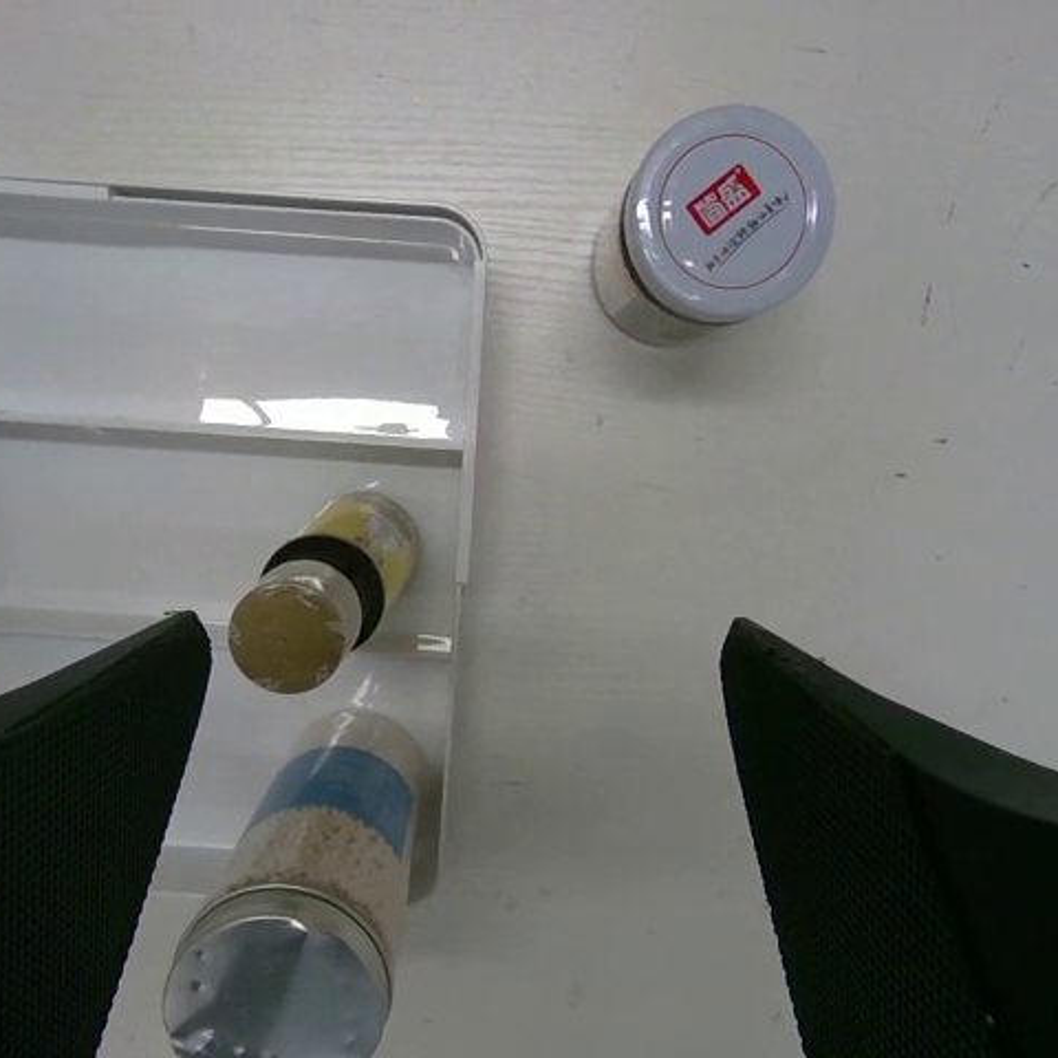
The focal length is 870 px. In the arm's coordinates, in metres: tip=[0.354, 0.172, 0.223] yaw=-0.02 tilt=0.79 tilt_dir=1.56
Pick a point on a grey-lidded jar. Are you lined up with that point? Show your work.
Grey-lidded jar: pixel (715, 232)
Spot straight below the gripper: (485, 532)
Gap right in the image ≈ 0.068 m
Gap up in the image ≈ 0.098 m
Image right, in the arm's axes = (cos(yaw), sin(yaw)) = (cos(-0.02), sin(-0.02)) = (1.000, -0.020)
Image up, in the arm's axes = (-sin(yaw), cos(yaw)) = (0.020, 1.000)
Move = gap right × image right + gap up × image up = 0.068 × (1.000, -0.020) + 0.098 × (0.020, 1.000) = (0.070, 0.097) m
Goal = tip + move = (0.354, 0.172) + (0.070, 0.097) = (0.424, 0.269) m
Length of the move = √(0.070² + 0.097²) = 0.120 m
Lined up (within 0.02 m)? 0.120 ≥ 0.02, so no
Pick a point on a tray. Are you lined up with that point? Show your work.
Tray: pixel (80, 397)
Spot straight below the gripper: (485, 532)
Gap right in the image ≈ -0.162 m
Gap up in the image ≈ 0.053 m
Image right, in the arm's axes = (cos(yaw), sin(yaw)) = (cos(-0.02), sin(-0.02)) = (1.000, -0.020)
Image up, in the arm's axes = (-sin(yaw), cos(yaw)) = (0.020, 1.000)
Move = gap right × image right + gap up × image up = -0.162 × (1.000, -0.020) + 0.053 × (0.020, 1.000) = (-0.161, 0.056) m
Goal = tip + move = (0.354, 0.172) + (-0.161, 0.056) = (0.193, 0.228) m
Length of the move = √((-0.161)² + 0.056²) = 0.170 m
Lined up (within 0.02 m)? 0.170 ≥ 0.02, so no
